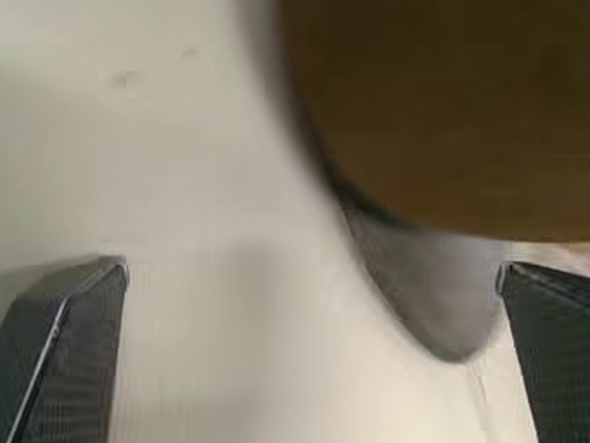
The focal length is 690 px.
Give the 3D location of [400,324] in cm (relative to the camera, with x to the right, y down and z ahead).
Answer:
(2.9, 2.9, 19.6)

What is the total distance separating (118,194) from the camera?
109 mm

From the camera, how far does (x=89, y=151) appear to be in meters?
0.106

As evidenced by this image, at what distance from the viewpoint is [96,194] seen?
0.104 meters

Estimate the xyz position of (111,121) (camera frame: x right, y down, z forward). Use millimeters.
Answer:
(-31, -17, 112)

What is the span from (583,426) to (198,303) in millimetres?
64

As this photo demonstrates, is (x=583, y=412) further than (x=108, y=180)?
No

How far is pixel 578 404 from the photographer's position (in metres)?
0.081

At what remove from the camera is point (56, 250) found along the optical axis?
3.73 inches

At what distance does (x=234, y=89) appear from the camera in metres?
0.150

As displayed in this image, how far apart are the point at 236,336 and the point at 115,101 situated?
4.9cm

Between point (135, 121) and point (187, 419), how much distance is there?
0.170ft

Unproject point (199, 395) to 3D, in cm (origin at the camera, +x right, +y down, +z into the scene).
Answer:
(-1.6, 3.0, 11.5)

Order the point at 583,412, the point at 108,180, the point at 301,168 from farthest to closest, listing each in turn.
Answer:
the point at 301,168 > the point at 108,180 > the point at 583,412

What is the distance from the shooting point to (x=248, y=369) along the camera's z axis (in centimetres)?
12.9

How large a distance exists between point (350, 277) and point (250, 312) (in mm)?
49

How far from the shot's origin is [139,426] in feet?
0.331

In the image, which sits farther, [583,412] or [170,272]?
[170,272]

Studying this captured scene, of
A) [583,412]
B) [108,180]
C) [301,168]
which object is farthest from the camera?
[301,168]

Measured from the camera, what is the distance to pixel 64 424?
67mm

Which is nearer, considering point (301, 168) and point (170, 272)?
point (170, 272)

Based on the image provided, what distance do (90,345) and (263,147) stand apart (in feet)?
0.282

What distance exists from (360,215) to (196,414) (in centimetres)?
8.3
